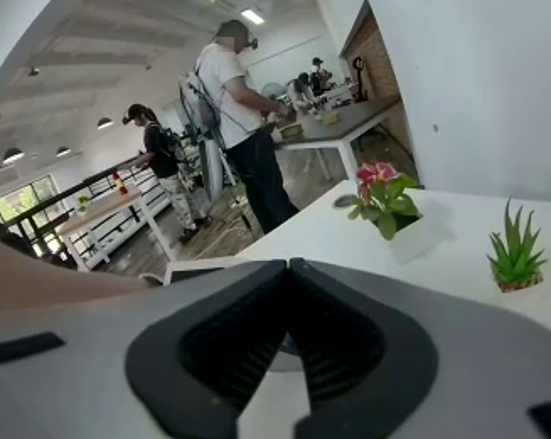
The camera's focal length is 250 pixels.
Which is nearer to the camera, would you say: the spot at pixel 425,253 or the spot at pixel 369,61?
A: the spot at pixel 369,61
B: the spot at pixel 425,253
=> B
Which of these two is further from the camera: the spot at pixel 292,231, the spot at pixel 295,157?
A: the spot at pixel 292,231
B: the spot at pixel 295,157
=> B
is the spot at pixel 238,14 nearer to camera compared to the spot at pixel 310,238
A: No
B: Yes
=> A
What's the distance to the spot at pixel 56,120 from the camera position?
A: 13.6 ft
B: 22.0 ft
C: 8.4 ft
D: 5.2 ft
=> A
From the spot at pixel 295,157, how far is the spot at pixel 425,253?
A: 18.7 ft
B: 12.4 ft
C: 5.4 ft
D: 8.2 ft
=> B
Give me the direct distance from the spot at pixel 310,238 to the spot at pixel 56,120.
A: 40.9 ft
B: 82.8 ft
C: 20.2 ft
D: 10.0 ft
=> C
